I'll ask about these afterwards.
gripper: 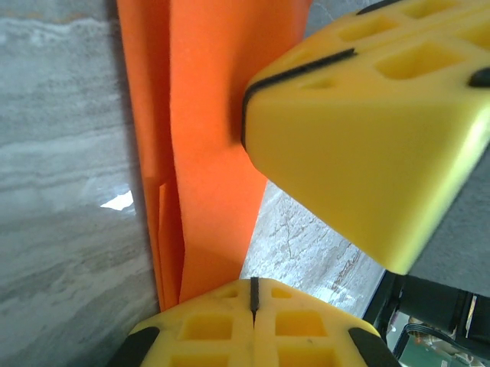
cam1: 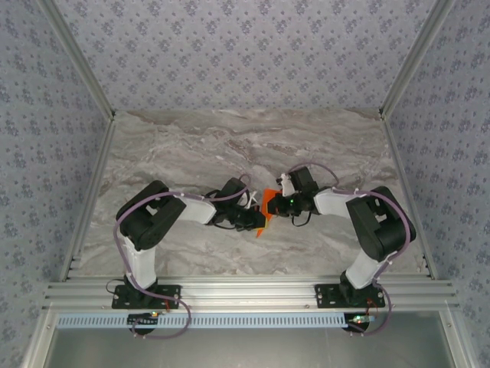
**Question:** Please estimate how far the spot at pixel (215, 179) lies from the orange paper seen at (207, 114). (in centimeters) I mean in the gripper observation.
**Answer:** 1.5 centimeters

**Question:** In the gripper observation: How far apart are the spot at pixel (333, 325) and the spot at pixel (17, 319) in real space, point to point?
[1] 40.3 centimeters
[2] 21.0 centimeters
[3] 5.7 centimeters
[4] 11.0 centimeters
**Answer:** 3

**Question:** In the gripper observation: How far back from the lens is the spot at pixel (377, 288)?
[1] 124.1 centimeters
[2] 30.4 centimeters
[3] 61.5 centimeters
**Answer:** 2

